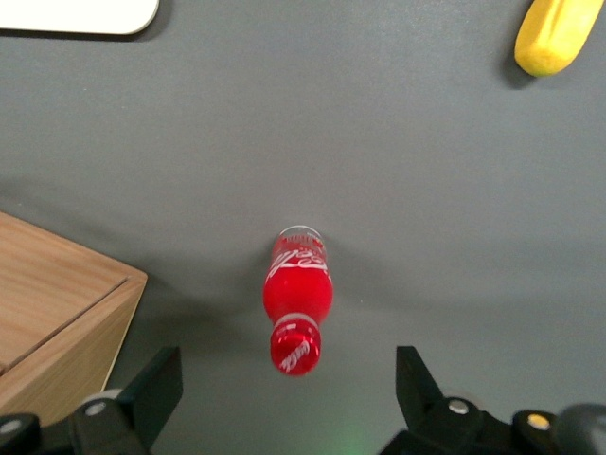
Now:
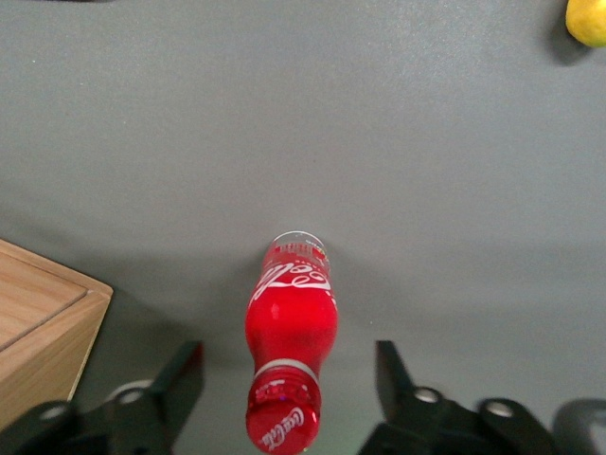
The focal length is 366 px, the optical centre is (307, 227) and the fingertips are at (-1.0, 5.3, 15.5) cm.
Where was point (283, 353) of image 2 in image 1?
[293, 310]
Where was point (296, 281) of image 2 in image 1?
[301, 262]
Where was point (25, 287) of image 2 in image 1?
[81, 272]
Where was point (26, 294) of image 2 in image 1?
[83, 277]
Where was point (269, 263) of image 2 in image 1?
[278, 251]
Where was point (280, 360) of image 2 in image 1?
[292, 314]
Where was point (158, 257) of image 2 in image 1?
[184, 248]
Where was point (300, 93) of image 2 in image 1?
[300, 112]
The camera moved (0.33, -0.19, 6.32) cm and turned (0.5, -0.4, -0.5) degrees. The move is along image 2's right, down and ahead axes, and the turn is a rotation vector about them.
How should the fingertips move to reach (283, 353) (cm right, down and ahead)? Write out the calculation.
In image 1: (293, 310)
Lens distortion: small
Corrected for the turn = (293, 310) rotated by (-0.5, 0.4, 0.5) degrees = (295, 313)
Disparity in y = 313 − 353 = -40 px
Pixels from centre = 313 − 227 = 86 px
Depth = (focal length × move down − pixels from centre × move ahead) / disparity = (366 × (-0.19) − 86 × 6.32) / (-40) = (-69.54 − 543.52) / (-40) = -613.06 / (-40) = 15.3 cm
Right of the camera = (x − centre x) × depth / focal length = (283 − 307) × 15.3 / 366 = -1.0 cm
Down from the camera = (y − centre y) × depth / focal length = (353 − 227) × 15.3 / 366 = 5.3 cm
From the fingertips = (right, down, depth) − fingertips = (-1.0, 5.3, 15.3) − (-1.0, 5.3, 15.5) = (0.0, 0.0, -0.2) cm
Would closing now pinch that exact spot? yes
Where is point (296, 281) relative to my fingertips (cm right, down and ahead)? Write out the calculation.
In image 1: (301, 262)
Lens distortion: small
Corrected for the turn = (301, 262) rotated by (-0.5, 0.4, 0.5) degrees = (303, 265)
Disparity in y = 265 − 281 = -16 px
Pixels from centre = 265 − 227 = 38 px
Depth = (focal length × move down − pixels from centre × move ahead) / disparity = (366 × (-0.19) − 38 × 6.32) / (-16) = (-69.54 − 240.16) / (-16) = -309.7 / (-16) = 19.4 cm
Right of the camera = (x − centre x) × depth / focal length = (296 − 307) × 19.4 / 366 = -0.6 cm
Down from the camera = (y − centre y) × depth / focal length = (281 − 227) × 19.4 / 366 = 2.9 cm
From the fingertips = (right, down, depth) − fingertips = (-0.6, 2.9, 19.4) − (-1.0, 5.3, 15.5) = (0.4, -2.4, 3.9) cm
Would closing now pinch that exact spot? no
